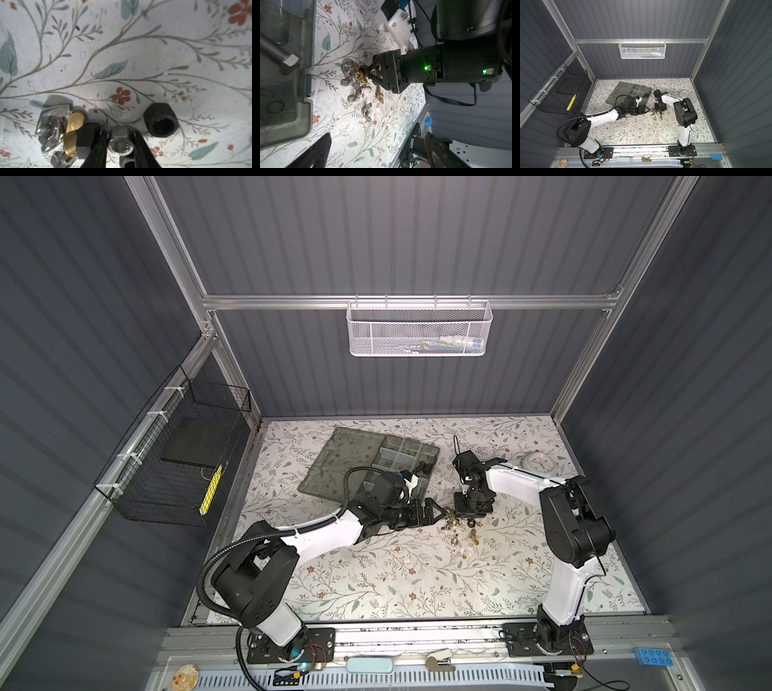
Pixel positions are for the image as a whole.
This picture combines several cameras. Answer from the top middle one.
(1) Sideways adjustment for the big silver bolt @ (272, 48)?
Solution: 4.7 inches left
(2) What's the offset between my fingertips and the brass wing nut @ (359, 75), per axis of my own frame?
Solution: 1.5 inches left / 0.4 inches up / 5.2 inches forward
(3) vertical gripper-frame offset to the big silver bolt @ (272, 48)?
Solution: 2.9 inches up
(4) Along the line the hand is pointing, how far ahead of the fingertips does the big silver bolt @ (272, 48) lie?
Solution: roughly 2.1 inches
